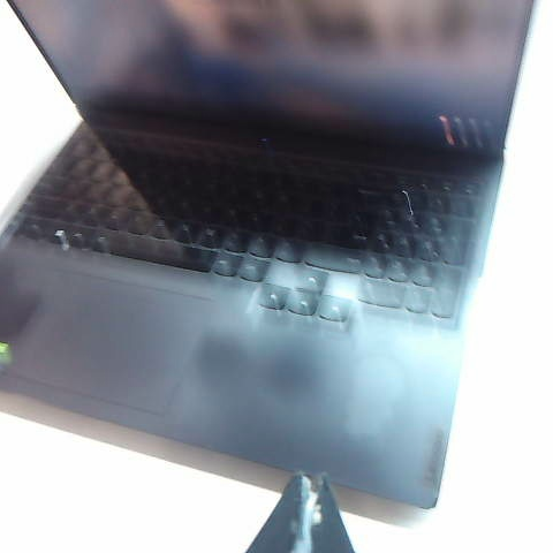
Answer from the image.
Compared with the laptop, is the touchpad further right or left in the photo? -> left
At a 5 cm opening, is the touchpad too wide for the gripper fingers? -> Yep
